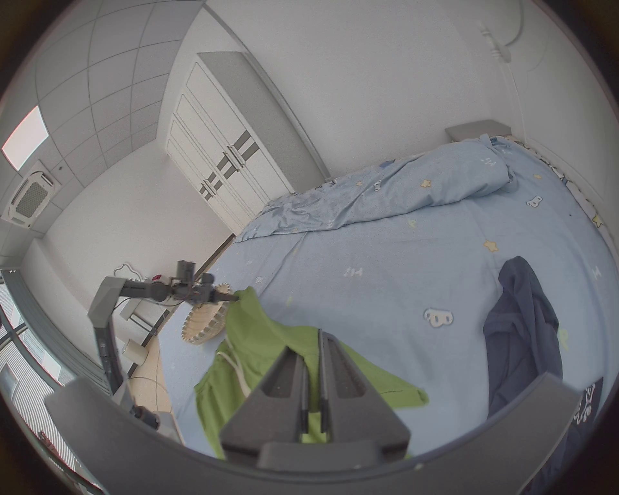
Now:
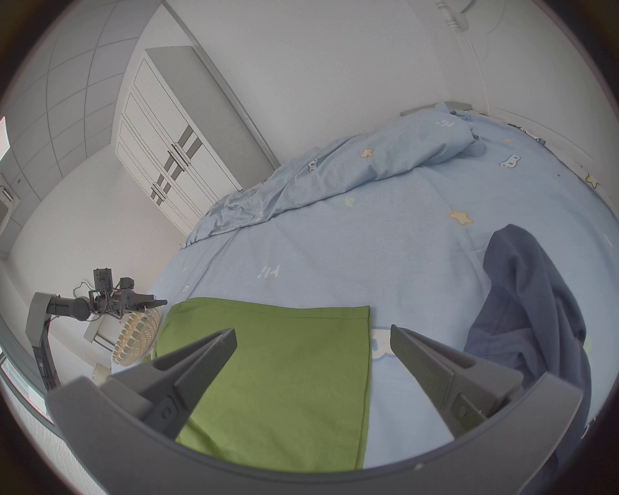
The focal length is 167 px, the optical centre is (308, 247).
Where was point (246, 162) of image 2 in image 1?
[297, 167]
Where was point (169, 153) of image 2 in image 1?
[224, 154]
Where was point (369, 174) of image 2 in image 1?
[427, 201]
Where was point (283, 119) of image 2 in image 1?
[333, 127]
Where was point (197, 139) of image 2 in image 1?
[254, 144]
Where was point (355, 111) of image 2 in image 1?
[402, 125]
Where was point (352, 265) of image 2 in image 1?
[420, 272]
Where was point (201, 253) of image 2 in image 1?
[266, 249]
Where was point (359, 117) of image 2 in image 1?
[406, 130]
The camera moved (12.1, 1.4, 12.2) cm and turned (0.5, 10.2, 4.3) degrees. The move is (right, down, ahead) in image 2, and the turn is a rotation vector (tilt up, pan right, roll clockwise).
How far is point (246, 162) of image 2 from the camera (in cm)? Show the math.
Same point in image 1: (297, 167)
Lens distortion: too large to triangulate
Estimated depth ≈ 123.3 cm
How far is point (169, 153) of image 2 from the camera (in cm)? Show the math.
Same point in image 1: (224, 154)
Lens distortion: too large to triangulate
Estimated depth ≈ 105.9 cm
